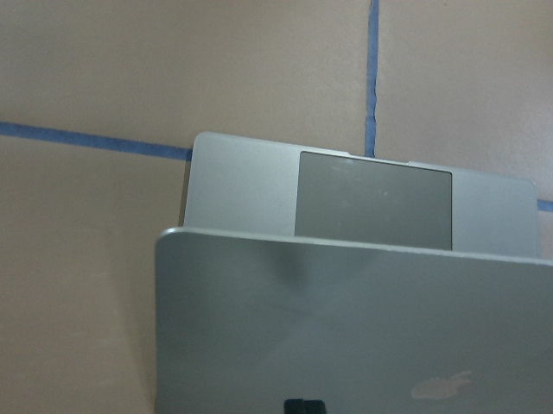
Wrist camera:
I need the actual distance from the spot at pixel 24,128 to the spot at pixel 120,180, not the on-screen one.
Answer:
About 8.0 centimeters
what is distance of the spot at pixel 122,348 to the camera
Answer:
About 28.5 centimeters
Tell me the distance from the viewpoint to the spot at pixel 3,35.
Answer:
About 30.7 centimeters
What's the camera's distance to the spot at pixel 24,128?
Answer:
About 29.8 centimeters
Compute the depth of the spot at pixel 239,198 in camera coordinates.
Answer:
About 31.1 centimeters
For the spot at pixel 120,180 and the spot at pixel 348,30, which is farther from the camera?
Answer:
The spot at pixel 348,30
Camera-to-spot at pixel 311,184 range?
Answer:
About 32.5 centimeters
